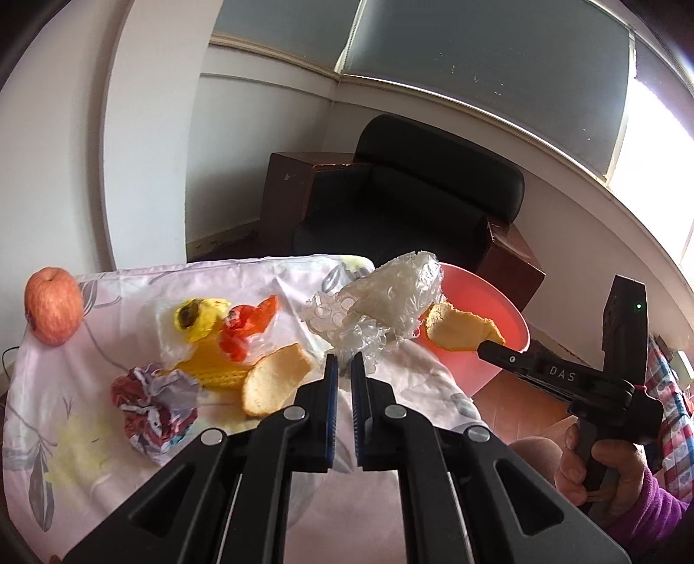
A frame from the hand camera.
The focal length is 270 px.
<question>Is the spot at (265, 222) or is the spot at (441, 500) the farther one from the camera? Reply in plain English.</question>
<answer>Looking at the spot at (265, 222) and the spot at (441, 500), the one further back is the spot at (265, 222).</answer>
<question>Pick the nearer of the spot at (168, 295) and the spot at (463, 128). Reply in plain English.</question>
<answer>Weighing the spot at (168, 295) against the spot at (463, 128) for camera distance, the nearer is the spot at (168, 295).</answer>
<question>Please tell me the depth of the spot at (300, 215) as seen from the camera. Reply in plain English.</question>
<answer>Along the camera's viewing axis, the spot at (300, 215) is 82.5 centimetres out.</answer>
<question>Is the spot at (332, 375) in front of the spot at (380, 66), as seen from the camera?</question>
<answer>Yes</answer>
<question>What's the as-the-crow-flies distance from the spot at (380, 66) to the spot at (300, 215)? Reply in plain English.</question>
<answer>The distance separating the spot at (380, 66) and the spot at (300, 215) is roughly 108.2 centimetres.</answer>
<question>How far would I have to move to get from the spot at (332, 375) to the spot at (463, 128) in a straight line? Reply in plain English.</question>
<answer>The spot at (463, 128) lies at a distance from the spot at (332, 375) of about 136.7 centimetres.</answer>
